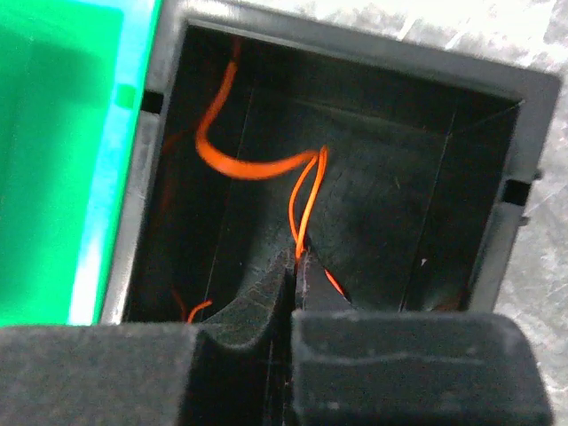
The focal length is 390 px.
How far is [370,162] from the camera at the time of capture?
7.33 inches

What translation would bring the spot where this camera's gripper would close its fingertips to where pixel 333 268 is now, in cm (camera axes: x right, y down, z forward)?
(1.8, 1.0, 4.4)

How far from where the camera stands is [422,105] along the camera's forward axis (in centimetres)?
13.8

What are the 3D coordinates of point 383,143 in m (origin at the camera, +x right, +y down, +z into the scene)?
(0.049, -0.034, 0.184)

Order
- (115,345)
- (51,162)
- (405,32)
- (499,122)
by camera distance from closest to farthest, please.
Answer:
1. (115,345)
2. (499,122)
3. (405,32)
4. (51,162)

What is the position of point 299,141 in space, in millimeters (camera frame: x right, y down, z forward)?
(8, -35, 191)

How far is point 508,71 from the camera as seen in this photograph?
10.3cm

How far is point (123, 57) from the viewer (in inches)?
4.76

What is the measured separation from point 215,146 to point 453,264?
4.12 inches

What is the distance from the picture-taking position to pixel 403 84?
4.70 inches

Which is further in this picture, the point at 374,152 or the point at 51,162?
the point at 51,162

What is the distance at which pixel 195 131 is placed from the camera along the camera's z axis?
0.462 feet

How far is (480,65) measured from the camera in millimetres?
104

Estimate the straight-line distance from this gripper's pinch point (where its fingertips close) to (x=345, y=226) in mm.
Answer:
49

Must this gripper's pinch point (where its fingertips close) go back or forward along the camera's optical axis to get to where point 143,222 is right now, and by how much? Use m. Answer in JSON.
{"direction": "back", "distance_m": 0.024}

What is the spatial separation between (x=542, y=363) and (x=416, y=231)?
9.2 centimetres

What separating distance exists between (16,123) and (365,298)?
20.5 cm

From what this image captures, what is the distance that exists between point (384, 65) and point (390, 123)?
0.251 ft

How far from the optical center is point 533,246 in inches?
6.98

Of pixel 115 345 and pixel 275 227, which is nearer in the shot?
pixel 115 345

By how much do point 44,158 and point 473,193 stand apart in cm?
21.3

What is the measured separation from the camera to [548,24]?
6.66 inches

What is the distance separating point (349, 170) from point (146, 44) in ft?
0.346

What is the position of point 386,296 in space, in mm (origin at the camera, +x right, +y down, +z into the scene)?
(51, 42, 188)

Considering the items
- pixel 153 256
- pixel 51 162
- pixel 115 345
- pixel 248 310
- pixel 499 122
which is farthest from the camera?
pixel 51 162

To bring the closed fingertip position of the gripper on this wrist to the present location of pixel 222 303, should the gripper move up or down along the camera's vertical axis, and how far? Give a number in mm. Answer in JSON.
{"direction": "down", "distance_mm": 29}

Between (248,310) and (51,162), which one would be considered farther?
(51,162)
